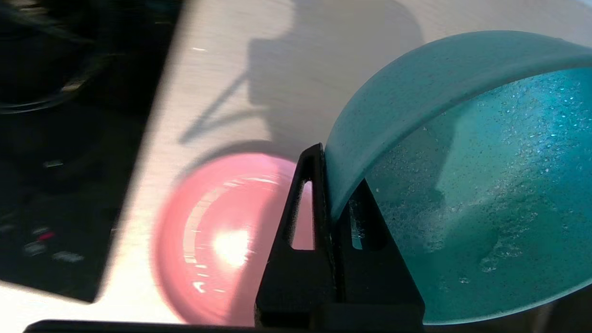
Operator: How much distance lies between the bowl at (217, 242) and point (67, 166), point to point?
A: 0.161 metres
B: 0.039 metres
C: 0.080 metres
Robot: A
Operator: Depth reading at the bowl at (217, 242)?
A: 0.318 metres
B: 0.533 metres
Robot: A
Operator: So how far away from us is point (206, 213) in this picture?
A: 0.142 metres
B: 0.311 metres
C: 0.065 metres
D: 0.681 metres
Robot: B
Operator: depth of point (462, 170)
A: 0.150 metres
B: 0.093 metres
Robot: A
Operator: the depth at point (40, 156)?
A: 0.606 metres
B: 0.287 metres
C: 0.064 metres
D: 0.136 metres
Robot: B
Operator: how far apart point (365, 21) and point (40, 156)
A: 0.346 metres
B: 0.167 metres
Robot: A
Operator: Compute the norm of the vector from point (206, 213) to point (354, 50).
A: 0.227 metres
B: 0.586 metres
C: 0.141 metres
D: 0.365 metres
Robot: A
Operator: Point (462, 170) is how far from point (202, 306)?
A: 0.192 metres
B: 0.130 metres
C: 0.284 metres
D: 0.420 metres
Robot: C
